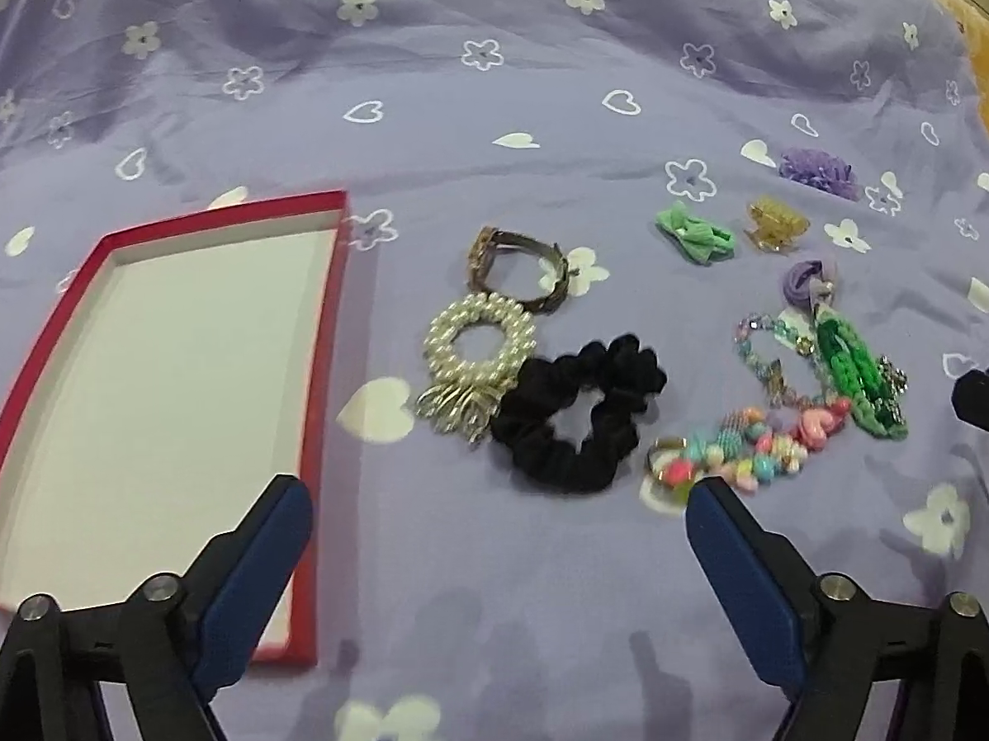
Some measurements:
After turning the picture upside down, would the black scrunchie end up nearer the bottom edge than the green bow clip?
no

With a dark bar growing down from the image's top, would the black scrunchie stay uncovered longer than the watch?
yes

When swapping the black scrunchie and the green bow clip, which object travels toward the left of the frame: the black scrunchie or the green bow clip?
the green bow clip

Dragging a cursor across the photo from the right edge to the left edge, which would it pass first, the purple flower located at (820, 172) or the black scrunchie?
the purple flower

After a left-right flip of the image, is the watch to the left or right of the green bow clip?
right

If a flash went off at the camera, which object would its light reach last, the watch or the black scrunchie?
the watch

